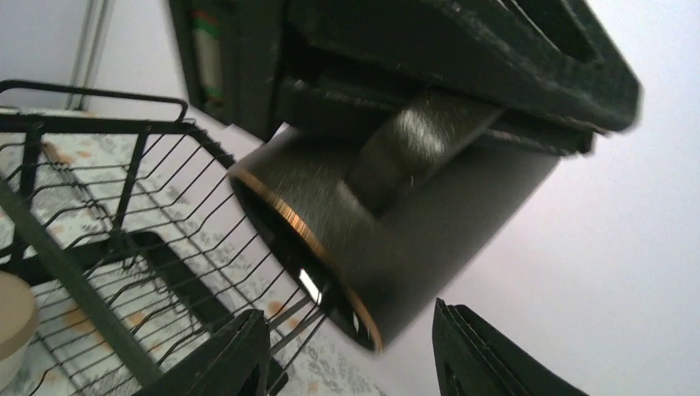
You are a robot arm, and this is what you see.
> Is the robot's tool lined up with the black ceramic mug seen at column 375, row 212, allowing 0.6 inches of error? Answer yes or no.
no
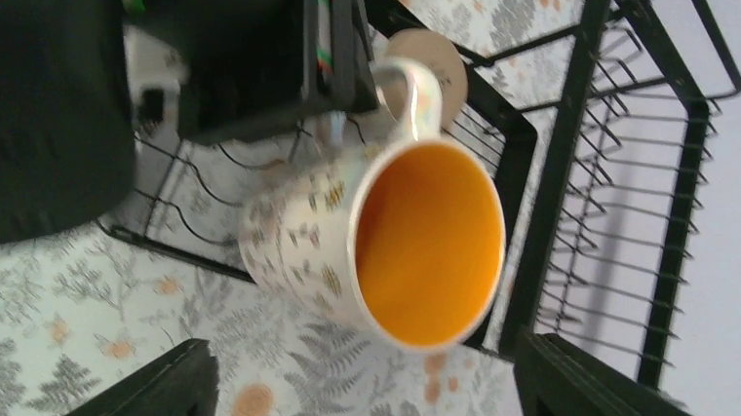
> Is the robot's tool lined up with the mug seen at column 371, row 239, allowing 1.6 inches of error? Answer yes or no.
no
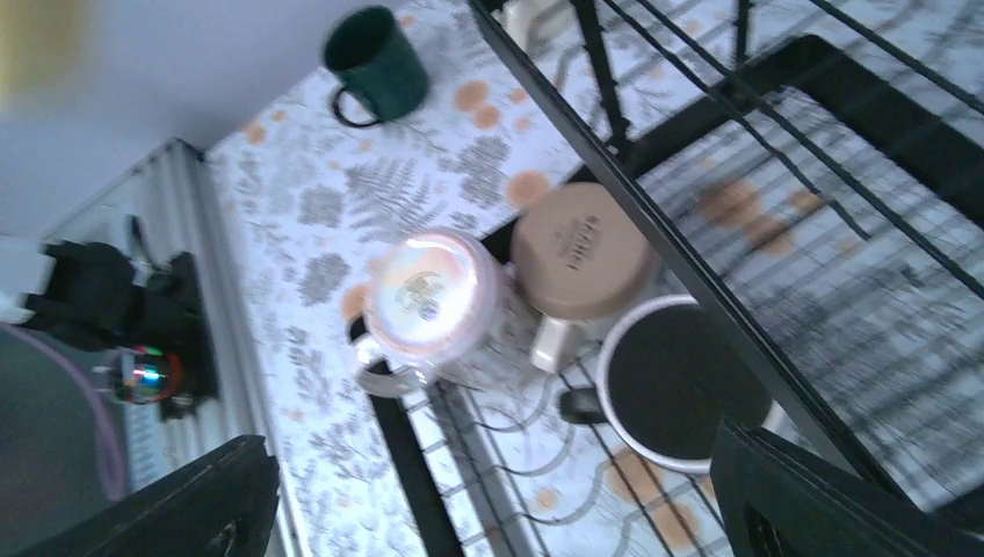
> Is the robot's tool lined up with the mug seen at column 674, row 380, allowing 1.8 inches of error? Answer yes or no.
no
